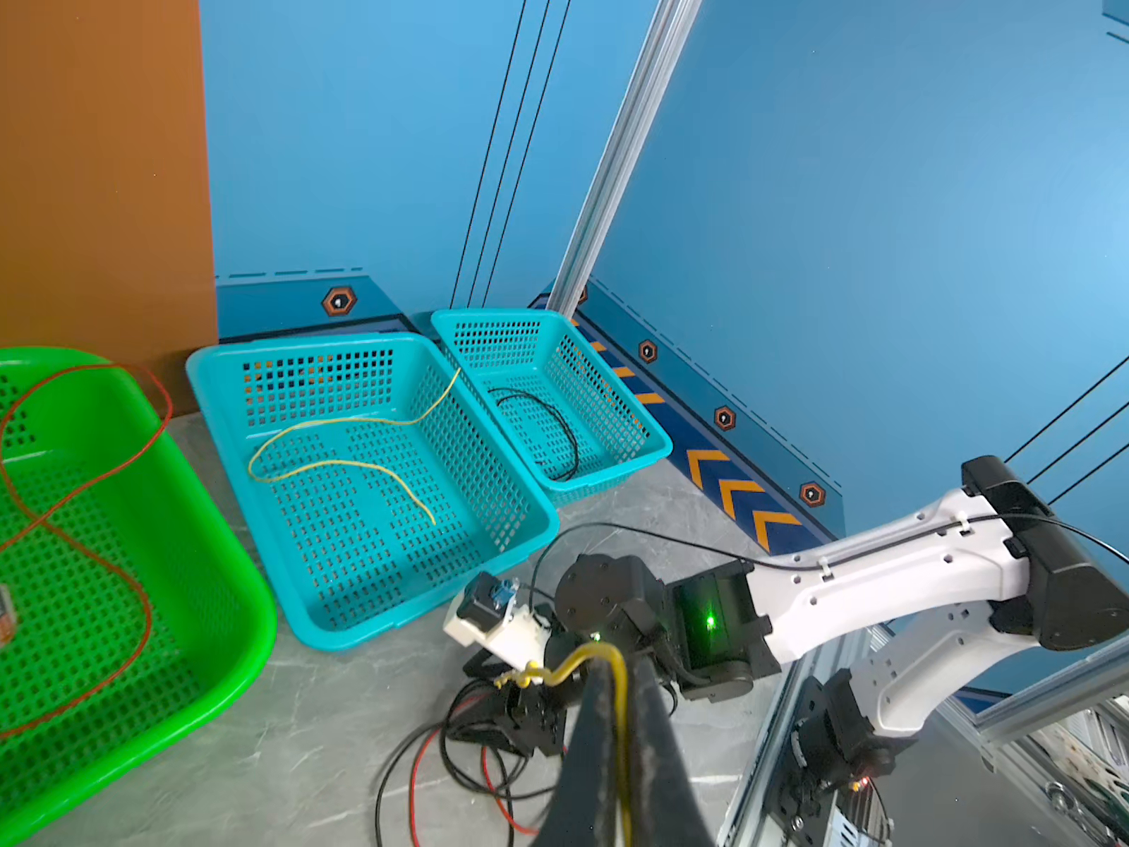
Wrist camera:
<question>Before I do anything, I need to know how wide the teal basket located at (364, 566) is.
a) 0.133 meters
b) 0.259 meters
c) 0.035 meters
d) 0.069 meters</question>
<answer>b</answer>
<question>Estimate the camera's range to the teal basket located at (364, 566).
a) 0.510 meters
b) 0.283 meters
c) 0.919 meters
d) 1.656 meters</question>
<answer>a</answer>
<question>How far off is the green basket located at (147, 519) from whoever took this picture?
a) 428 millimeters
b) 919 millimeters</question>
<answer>a</answer>
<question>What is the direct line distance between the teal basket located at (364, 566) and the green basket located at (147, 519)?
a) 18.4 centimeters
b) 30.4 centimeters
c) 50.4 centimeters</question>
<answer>a</answer>
